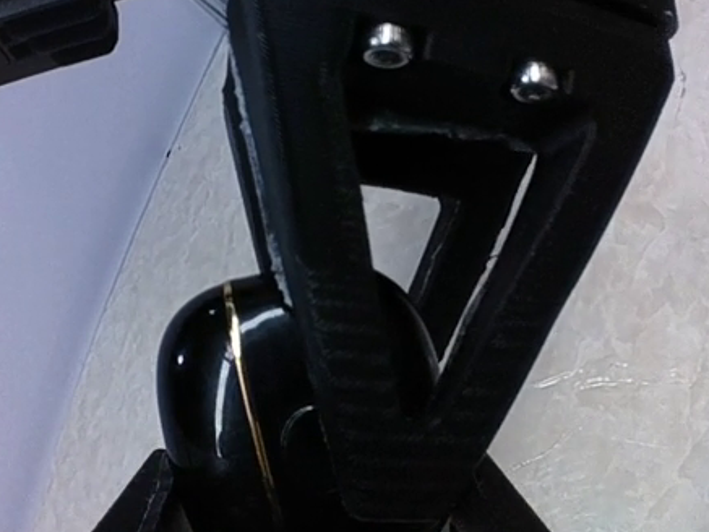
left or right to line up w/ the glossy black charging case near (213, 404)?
Left
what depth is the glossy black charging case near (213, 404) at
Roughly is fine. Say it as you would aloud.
Eight centimetres
